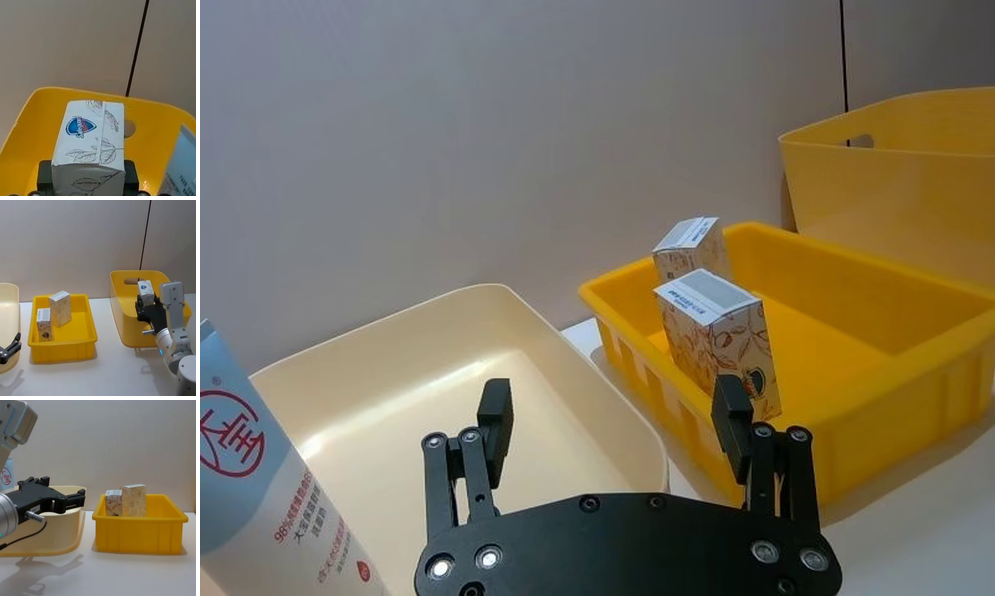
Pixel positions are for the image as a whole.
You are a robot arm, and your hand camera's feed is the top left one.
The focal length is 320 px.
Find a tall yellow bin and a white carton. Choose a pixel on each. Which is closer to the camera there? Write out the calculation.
Tall yellow bin: at (8, 162), depth ≈ 28.3 cm
White carton: at (88, 151), depth ≈ 15.6 cm
Depths: 15.6 < 28.3
Closer to the camera: white carton
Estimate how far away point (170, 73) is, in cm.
42.2
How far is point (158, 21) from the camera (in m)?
0.395
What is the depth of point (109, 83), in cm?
42.7
